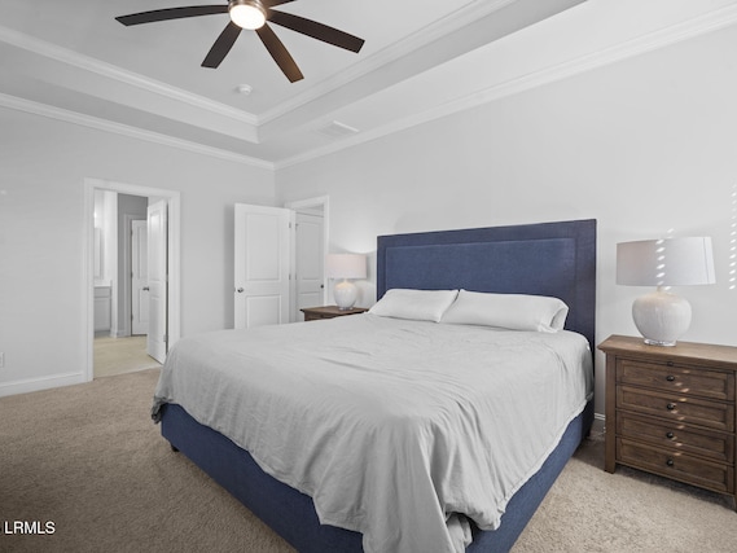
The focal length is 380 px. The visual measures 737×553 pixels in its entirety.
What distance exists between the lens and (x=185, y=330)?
4645 millimetres

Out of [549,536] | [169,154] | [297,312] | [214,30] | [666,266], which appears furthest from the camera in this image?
[297,312]

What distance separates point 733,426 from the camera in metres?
1.86

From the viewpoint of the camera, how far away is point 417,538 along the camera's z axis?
1.03m

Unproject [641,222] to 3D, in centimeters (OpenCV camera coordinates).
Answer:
(183, -37, 256)

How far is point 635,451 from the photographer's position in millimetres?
2129

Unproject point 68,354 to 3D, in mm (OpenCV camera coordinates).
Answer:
(-2972, 768, 3741)

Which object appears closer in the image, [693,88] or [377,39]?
[693,88]

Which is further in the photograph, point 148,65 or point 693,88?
point 148,65

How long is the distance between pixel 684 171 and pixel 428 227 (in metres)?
1.95

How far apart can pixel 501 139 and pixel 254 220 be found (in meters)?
3.12

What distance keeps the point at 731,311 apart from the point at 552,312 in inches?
37.6

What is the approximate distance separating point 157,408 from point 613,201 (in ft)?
10.9

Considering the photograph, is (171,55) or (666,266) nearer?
(666,266)

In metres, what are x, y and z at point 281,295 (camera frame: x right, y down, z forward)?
(-1.20, 0.27, 5.24)

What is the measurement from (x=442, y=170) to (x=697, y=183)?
74.2 inches

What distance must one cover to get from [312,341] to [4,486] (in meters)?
1.77

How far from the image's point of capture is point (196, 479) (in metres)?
2.07

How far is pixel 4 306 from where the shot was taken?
3402 millimetres

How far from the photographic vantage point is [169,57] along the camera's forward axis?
10.2 feet

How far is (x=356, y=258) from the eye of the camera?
421 centimetres

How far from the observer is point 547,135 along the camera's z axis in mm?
2974

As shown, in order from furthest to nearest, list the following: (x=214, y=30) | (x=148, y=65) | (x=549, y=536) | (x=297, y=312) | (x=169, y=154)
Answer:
(x=297, y=312) > (x=169, y=154) > (x=148, y=65) > (x=214, y=30) > (x=549, y=536)
